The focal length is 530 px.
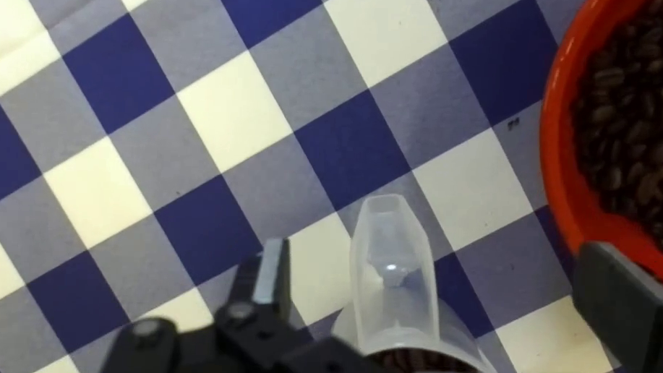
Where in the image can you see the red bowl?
(559, 155)

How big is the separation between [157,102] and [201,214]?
57mm

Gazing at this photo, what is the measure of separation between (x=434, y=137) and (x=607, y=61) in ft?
0.247

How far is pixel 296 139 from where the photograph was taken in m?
0.249

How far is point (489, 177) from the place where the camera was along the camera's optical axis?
0.243m

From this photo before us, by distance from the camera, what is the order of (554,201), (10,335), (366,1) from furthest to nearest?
(10,335), (366,1), (554,201)

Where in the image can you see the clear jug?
[393, 256]

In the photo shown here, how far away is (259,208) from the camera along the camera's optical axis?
0.256m

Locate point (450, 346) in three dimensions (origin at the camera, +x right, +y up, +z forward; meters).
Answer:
(0.039, -0.053, 0.174)

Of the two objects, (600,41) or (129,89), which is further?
(129,89)

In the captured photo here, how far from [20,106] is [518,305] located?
25.9 centimetres

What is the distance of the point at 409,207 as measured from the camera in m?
0.248

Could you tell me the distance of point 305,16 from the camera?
0.793 feet

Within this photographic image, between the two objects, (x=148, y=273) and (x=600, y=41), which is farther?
(x=148, y=273)

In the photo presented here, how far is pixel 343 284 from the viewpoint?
25.6cm

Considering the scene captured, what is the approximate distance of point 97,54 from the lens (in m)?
0.254

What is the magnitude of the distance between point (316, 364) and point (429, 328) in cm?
9.0

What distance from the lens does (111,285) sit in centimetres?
26.9

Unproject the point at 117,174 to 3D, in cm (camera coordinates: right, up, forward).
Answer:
(-10.5, 0.6, 26.1)
